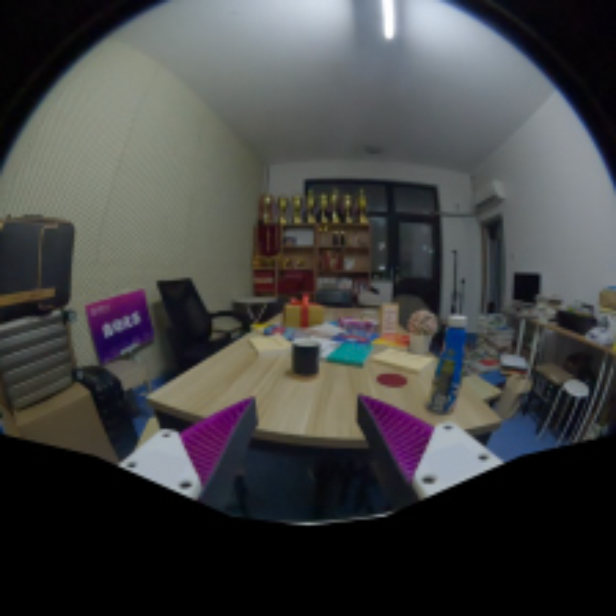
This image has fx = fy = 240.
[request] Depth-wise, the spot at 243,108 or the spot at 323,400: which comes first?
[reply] spot at 323,400
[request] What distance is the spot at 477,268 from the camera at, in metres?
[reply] 3.41
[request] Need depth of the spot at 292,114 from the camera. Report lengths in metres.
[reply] 2.22
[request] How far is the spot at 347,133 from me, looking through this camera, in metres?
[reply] 2.66
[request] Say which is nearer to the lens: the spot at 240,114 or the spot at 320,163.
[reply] spot at 240,114
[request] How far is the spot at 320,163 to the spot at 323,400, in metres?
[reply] 4.14
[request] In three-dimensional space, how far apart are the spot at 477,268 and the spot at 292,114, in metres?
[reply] 3.76
